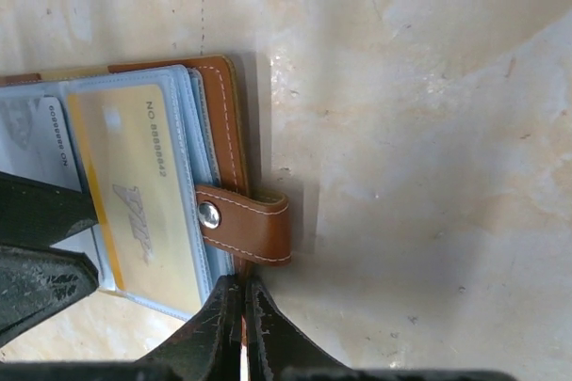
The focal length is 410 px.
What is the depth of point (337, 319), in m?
0.138
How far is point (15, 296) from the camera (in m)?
0.125
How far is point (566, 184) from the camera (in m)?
0.091
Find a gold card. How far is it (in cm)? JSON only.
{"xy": [120, 117], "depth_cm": 13.9}
